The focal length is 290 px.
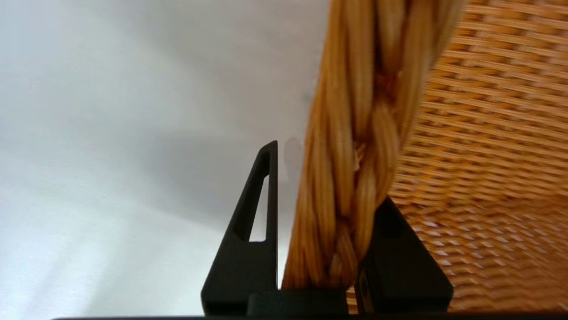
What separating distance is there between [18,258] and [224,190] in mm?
132

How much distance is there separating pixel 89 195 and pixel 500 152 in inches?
9.15

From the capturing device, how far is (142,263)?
0.195 m

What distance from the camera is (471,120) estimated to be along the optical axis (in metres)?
0.152

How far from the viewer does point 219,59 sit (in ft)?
0.426

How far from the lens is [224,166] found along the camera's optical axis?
16.3cm

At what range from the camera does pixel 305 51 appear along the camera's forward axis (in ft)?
0.444

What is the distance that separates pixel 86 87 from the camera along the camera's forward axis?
4.96 inches

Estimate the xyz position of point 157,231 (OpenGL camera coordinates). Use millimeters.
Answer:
(-83, -43, -182)

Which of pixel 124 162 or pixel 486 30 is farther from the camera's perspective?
pixel 124 162

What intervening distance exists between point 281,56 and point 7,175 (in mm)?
149

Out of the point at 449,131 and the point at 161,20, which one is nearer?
the point at 161,20

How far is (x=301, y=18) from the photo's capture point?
12.7 centimetres

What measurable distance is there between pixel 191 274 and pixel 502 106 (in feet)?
0.735

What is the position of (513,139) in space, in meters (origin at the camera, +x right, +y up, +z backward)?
(0.126, 0.014, -0.159)

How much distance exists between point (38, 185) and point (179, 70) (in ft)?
0.324

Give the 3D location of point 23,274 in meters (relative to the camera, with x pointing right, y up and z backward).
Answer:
(-0.168, -0.070, -0.181)

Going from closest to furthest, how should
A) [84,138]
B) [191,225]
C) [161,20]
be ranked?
[161,20] < [84,138] < [191,225]

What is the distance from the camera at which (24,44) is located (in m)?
0.113

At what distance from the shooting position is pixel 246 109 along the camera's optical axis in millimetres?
146

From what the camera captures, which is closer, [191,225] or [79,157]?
[79,157]

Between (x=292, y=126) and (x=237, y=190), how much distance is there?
53 millimetres

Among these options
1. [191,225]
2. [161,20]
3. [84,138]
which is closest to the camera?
[161,20]
